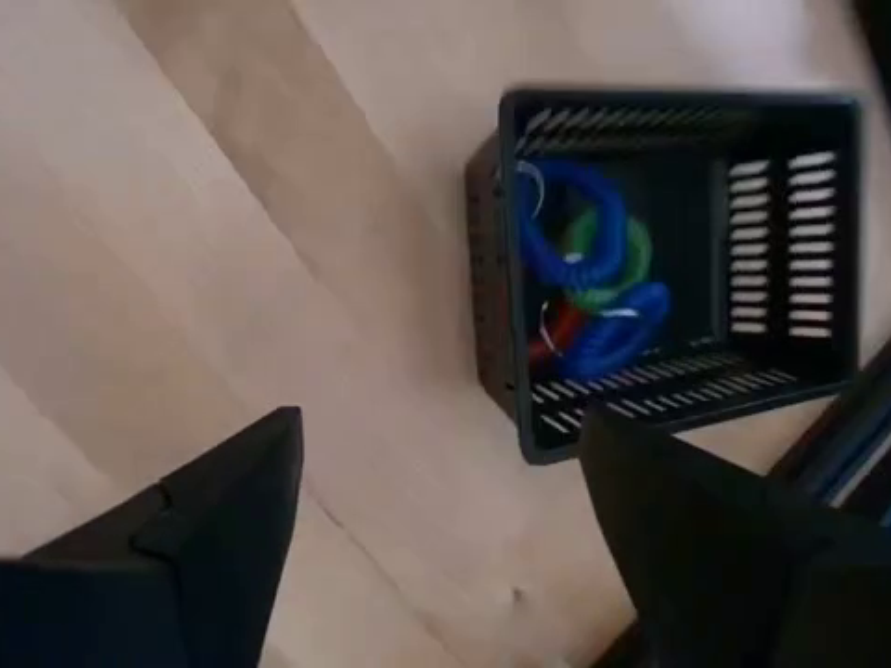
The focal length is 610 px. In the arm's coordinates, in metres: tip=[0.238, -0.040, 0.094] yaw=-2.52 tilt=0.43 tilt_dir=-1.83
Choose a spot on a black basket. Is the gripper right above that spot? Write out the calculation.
Black basket: pixel (732, 166)
Where the gripper would land: (319, 358)
Error right in the image ≈ 0.182 m
Error up in the image ≈ 0.077 m
Image right, in the arm's axes = (cos(yaw), sin(yaw)) = (cos(-2.52), sin(-2.52)) = (-0.813, -0.582)
Image up, in the arm's axes = (-sin(yaw), cos(yaw)) = (0.582, -0.813)
Move = error right * image right + error up * image up = 0.182 * (-0.813, -0.582) + 0.077 * (0.582, -0.813) = (-0.103, -0.169) m
New position = tip + move = (0.238, -0.040) + (-0.103, -0.169) = (0.135, -0.209) m
Length of the move = sqrt((-0.103)^2 + (-0.169)^2) = 0.198 m
Lined up (within 0.02 m)? 0.198 >= 0.02, so no
